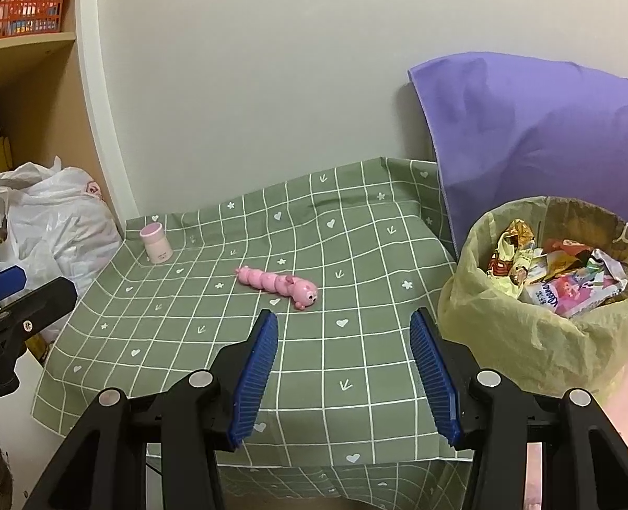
distance from camera to the surface at (130, 295), in cm? Tell me briefly. Answer: The depth of the surface at (130, 295) is 51 cm.
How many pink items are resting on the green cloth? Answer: two
Compare the depth of the collected trash at (562, 277) and the bin at (547, 345). Which is farther? Use a full sentence. Answer: Of the collected trash at (562, 277) and the bin at (547, 345), the more remote from the camera is the collected trash.
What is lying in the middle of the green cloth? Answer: a pink segmented toy
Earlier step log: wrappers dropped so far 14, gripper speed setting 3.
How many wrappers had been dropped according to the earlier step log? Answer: The log said 14 wrappers had been dropped.
Report the depth value at the point at (578, 157). I need it in cm. Use a full sentence. Answer: Relative to the camera, the point at (578, 157) sits at a depth of 38 cm.
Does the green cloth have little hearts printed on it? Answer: Yes, there are small white hearts printed on it.
